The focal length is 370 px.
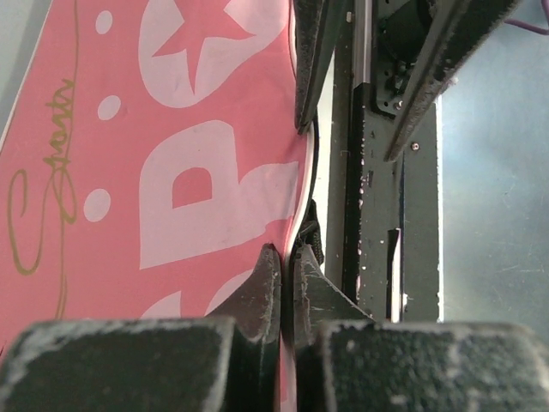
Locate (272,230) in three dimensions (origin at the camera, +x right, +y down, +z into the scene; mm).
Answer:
(-1, 10, 145)

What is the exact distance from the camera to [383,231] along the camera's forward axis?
40.9 cm

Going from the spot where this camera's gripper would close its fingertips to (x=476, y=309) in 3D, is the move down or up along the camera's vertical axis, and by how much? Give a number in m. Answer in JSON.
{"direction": "down", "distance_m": 0.113}

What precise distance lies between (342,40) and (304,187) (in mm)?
362

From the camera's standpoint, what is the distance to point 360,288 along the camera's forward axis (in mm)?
385

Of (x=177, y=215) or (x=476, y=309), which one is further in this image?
(x=476, y=309)

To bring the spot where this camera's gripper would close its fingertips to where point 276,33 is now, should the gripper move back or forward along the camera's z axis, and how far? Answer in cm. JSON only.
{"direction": "forward", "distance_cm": 3.0}

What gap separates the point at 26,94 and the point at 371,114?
33.2cm

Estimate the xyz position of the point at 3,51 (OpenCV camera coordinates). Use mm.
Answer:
(-200, -114, 280)

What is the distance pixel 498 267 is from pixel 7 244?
1.764ft

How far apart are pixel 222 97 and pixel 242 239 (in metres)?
0.079

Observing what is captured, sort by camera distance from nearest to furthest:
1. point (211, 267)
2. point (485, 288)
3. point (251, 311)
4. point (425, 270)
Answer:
1. point (251, 311)
2. point (211, 267)
3. point (425, 270)
4. point (485, 288)

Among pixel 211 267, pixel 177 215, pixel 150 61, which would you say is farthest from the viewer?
pixel 150 61

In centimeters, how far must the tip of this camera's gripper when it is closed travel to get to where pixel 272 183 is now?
2.9

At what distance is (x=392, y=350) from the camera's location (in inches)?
1.26

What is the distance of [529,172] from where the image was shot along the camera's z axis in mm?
551

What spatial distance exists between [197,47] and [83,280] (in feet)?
0.475

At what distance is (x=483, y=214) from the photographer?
19.16 inches

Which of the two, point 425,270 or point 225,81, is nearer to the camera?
point 225,81

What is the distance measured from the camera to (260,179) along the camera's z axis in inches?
6.26

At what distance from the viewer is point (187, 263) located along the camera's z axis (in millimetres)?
173

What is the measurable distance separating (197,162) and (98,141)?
3.48 inches

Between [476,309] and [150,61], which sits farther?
[476,309]

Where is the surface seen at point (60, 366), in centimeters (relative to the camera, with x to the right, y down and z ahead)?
(-1.9, 1.4, 3.3)

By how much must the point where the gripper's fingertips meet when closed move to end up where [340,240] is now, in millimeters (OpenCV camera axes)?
(66, 19, 247)

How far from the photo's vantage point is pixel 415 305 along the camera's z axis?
1.344 ft

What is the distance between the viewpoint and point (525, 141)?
1.829ft
